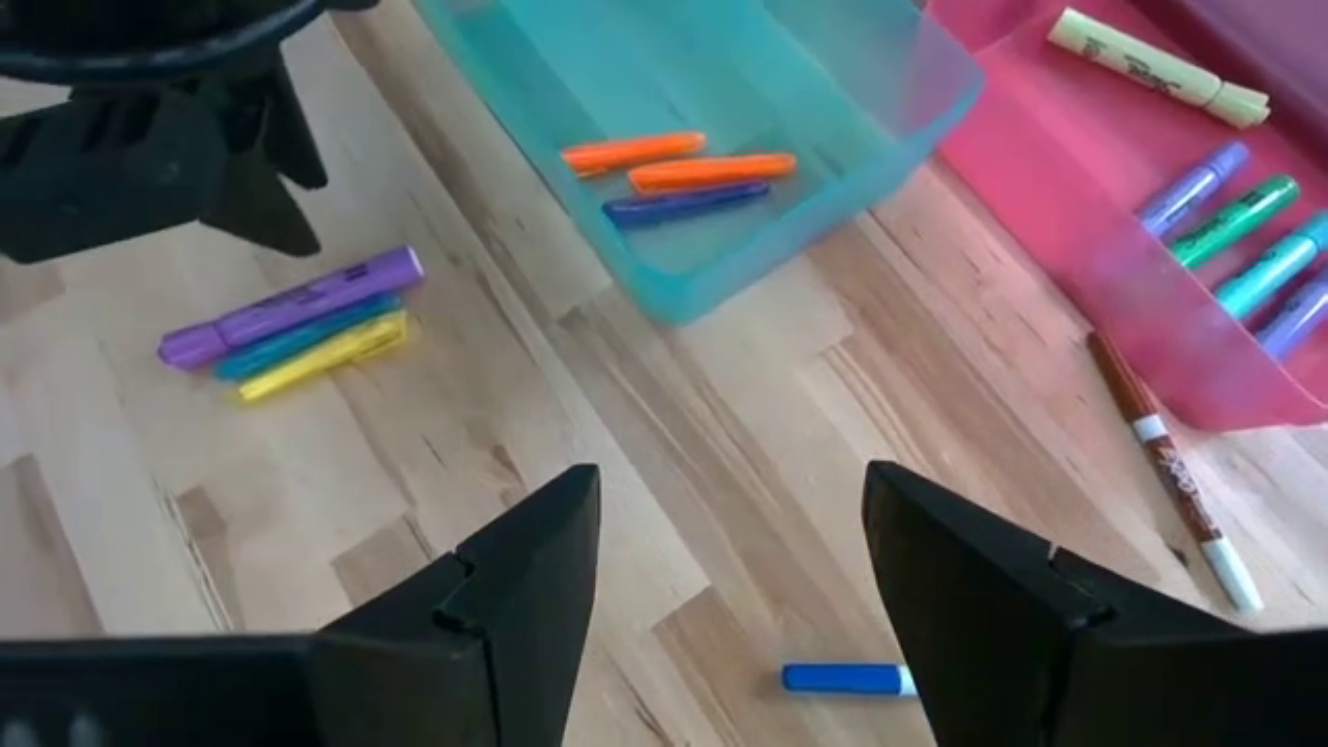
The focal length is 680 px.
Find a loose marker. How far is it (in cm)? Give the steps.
Location: (1163, 467)
Endpoints: (1098, 330), (1248, 612)
Span in the image = √((1248 − 1098)² + (612 − 330)²) = 319 px
True span ≈ 13.7 cm
Distance = focal length × true span / span in the image = 680 × 13.7 / 319 = 29.2 cm
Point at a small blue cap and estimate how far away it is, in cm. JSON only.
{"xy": [841, 679], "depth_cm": 26.8}
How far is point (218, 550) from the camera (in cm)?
28.8
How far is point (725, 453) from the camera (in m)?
0.31
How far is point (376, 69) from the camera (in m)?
0.38
